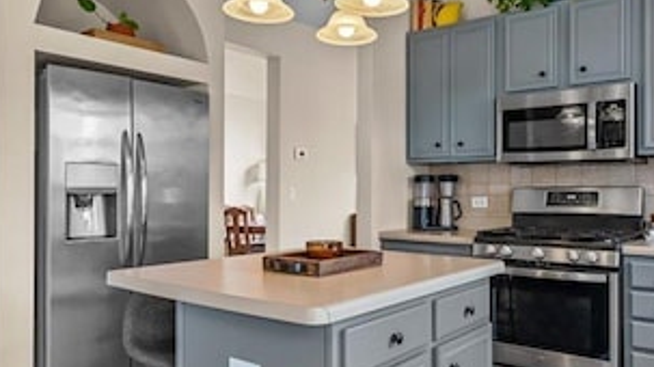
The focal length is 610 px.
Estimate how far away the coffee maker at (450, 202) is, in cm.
416.8
